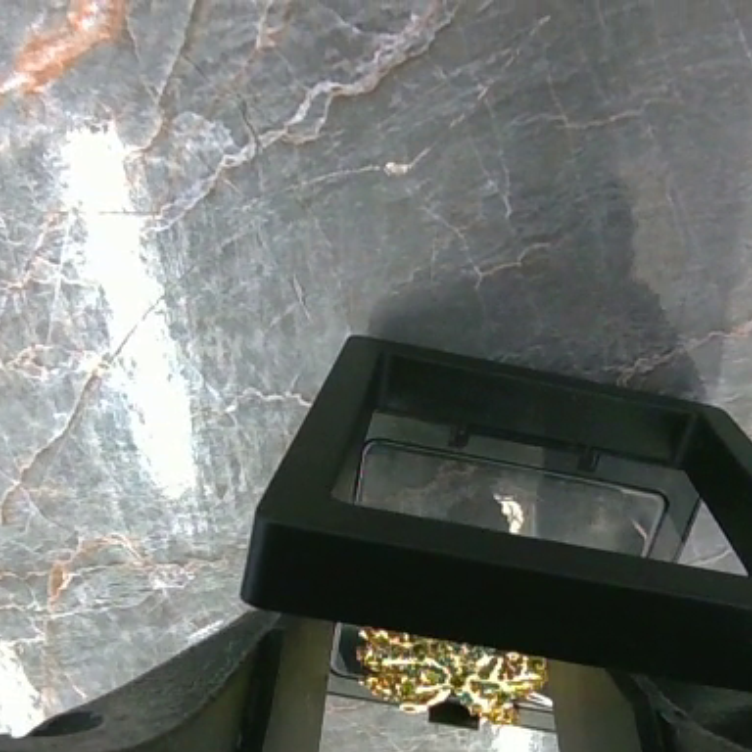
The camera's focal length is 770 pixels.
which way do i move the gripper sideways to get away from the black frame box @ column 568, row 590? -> left
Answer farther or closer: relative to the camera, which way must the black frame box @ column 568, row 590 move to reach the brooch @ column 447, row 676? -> farther
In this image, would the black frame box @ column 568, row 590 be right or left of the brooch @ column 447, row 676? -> right
